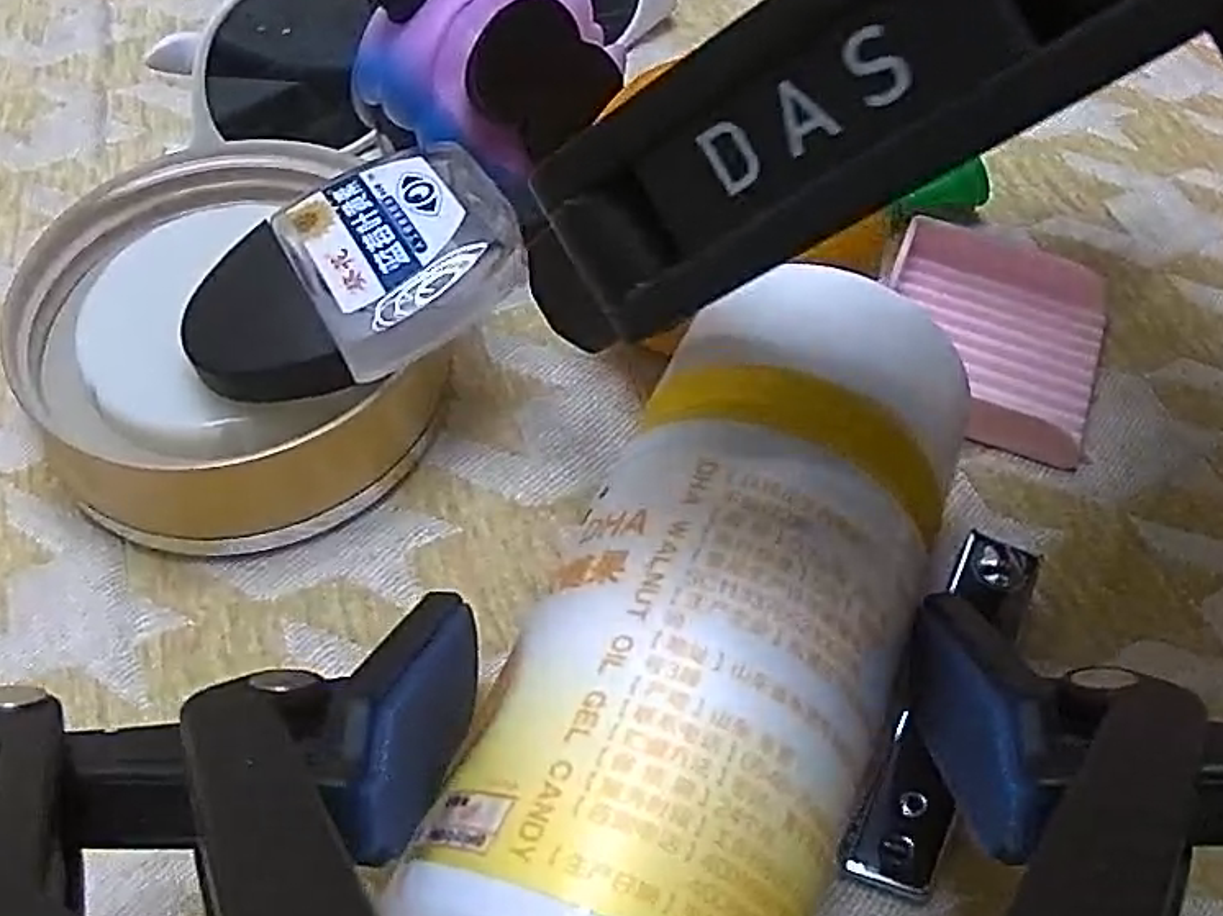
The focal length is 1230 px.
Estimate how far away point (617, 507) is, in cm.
15.0
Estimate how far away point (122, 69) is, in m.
0.278
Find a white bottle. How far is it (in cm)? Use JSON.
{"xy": [654, 792], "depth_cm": 11.8}
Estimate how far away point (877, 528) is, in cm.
14.8
